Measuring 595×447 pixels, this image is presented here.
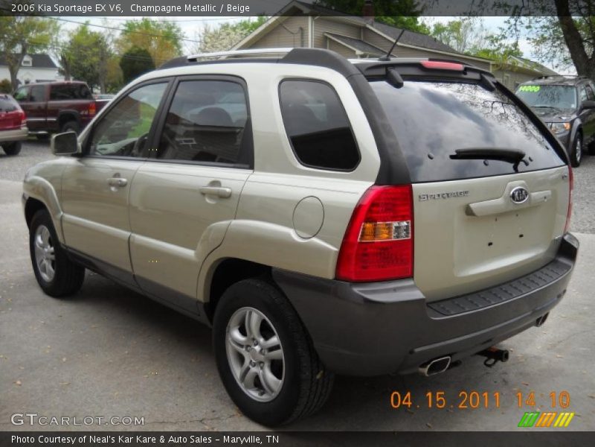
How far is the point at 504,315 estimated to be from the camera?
10.2ft

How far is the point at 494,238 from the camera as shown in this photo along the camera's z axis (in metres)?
3.12

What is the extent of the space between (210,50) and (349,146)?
50397mm

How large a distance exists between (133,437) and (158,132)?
189 cm

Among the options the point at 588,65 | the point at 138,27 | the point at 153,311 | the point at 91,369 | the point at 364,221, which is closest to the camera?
the point at 364,221

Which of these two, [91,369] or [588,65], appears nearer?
[91,369]

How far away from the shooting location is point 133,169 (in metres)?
4.14

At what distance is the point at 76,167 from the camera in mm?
4777

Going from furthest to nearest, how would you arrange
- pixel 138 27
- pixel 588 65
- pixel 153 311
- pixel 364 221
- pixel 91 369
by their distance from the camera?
pixel 138 27 → pixel 588 65 → pixel 153 311 → pixel 91 369 → pixel 364 221

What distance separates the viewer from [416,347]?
2803mm

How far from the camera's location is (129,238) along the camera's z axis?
13.6 feet

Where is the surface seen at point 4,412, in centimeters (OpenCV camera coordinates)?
(-163, 105, 349)

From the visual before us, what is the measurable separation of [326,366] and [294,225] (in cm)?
68

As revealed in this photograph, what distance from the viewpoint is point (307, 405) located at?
309 cm

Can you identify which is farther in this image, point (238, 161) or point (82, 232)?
point (82, 232)

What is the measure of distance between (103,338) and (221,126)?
75.8 inches

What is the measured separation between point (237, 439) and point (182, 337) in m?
1.48

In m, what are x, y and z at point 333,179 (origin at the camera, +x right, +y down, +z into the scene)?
(0.17, -0.20, 2.90)

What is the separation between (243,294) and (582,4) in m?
21.1

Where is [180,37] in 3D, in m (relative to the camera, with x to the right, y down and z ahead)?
(-13.26, -21.01, 70.88)

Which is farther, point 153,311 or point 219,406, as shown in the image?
point 153,311

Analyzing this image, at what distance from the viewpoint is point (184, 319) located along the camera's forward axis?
4945 millimetres

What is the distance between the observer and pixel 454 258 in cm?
294
